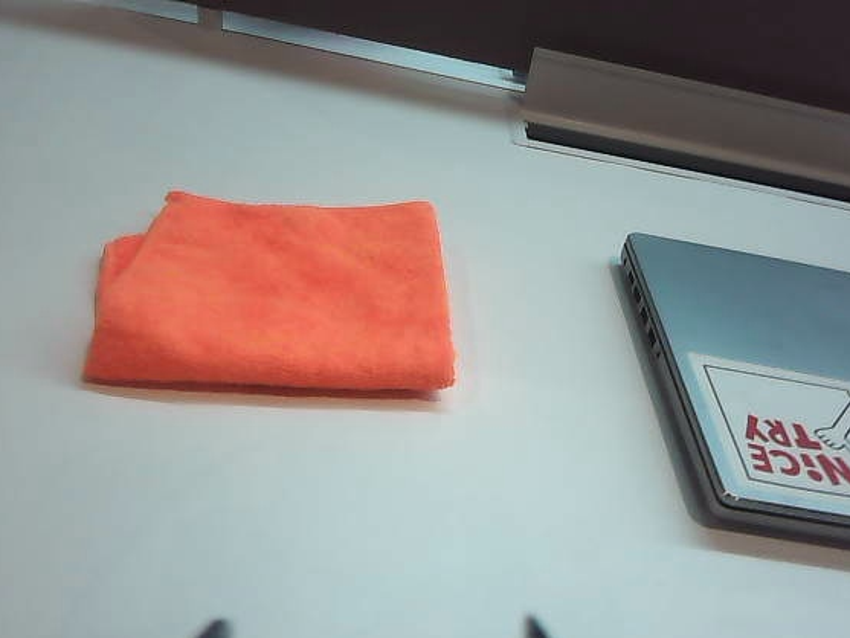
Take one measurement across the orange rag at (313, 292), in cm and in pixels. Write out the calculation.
Actual span ≈ 16.6 cm
Edges: (97, 286), (446, 296)
Span in the image = √((446 - 97)² + (296 - 286)²) = 349 px
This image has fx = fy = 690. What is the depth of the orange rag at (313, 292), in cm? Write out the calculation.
Depth = focal length · actual span / span in the image = 690 · 16.6 / 349 = 32.8 cm
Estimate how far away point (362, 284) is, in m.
0.358
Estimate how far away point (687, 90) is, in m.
0.679
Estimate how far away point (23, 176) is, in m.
0.409
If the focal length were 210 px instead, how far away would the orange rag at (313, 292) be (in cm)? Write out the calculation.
Depth = focal length · actual span / span in the image = 210 · 16.6 / 349 = 10.0 cm
